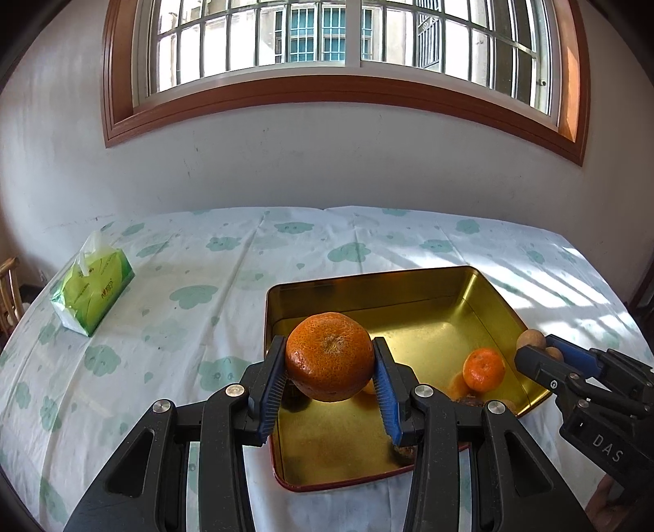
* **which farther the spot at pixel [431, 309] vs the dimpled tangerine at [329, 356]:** spot at pixel [431, 309]
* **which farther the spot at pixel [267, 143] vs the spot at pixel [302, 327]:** spot at pixel [267, 143]
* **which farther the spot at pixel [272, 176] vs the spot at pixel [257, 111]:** spot at pixel [272, 176]
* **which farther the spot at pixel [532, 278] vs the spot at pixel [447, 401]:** spot at pixel [532, 278]
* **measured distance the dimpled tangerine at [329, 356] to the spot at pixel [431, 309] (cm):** 22
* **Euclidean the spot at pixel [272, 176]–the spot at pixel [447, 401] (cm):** 61
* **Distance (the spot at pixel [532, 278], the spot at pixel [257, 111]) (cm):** 66
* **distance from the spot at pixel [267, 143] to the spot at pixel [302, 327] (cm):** 56
